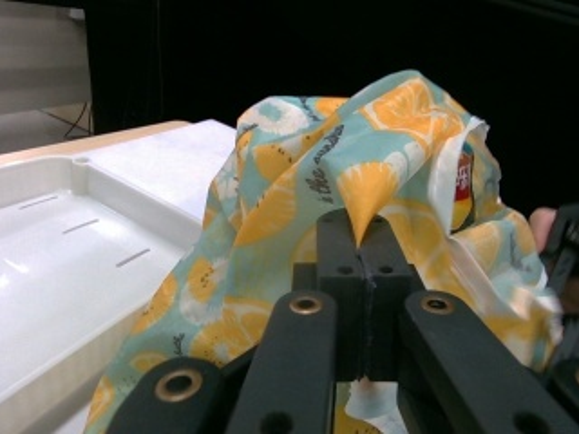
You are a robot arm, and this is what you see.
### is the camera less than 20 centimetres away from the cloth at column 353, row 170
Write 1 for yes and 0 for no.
1

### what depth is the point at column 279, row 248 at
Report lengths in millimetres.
About 141 millimetres

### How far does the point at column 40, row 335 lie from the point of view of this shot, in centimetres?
About 26.2 centimetres

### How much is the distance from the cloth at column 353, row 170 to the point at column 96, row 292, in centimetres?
About 26.1 centimetres

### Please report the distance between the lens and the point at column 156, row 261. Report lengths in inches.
About 13.6 inches

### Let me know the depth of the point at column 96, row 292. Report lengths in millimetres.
About 302 millimetres

